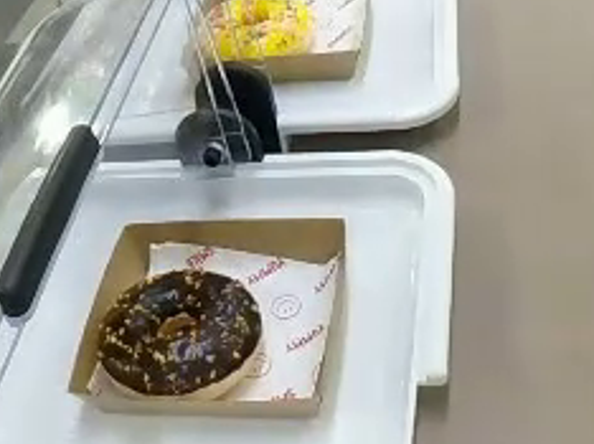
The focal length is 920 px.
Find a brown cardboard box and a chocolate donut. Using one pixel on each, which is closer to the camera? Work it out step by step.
Brown cardboard box: pixel (285, 239), depth: about 55.8 cm
Chocolate donut: pixel (178, 336), depth: about 50.6 cm
Depths: 50.6 < 55.8
Answer: chocolate donut
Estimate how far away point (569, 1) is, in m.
0.73
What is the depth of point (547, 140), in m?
0.61
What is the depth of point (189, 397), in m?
0.48
